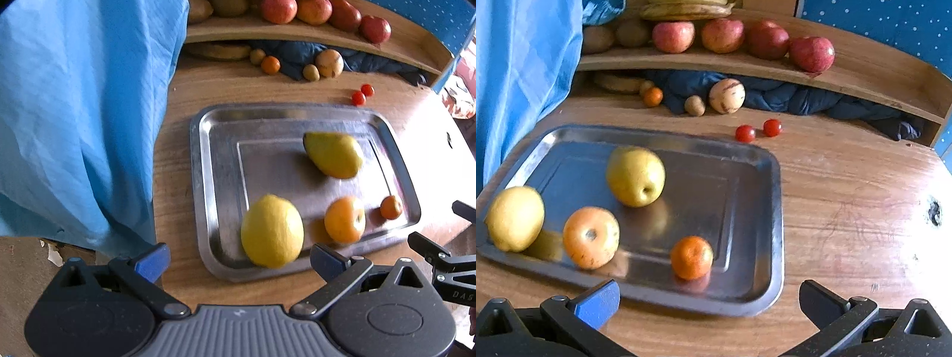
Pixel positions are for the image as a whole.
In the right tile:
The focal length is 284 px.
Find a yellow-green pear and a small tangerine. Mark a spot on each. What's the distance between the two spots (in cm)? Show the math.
Yellow-green pear: pixel (636, 176), depth: about 23.1 cm
Small tangerine: pixel (691, 257), depth: about 20.6 cm
Gap in the image plane: about 8.0 cm
Depth gap = 23.1 - 20.6 = 2.5 cm
Total distance = sqrt(gap in the image plane^2 + depth gap^2) = sqrt(8.0^2 + 2.5^2) = 8.4 cm
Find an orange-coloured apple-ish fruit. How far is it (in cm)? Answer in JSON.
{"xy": [590, 238], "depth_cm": 19.9}
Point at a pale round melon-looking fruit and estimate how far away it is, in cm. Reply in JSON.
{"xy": [727, 95], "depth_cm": 34.7}
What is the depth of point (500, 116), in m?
0.258
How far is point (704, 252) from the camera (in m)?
0.210
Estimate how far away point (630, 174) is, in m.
0.231
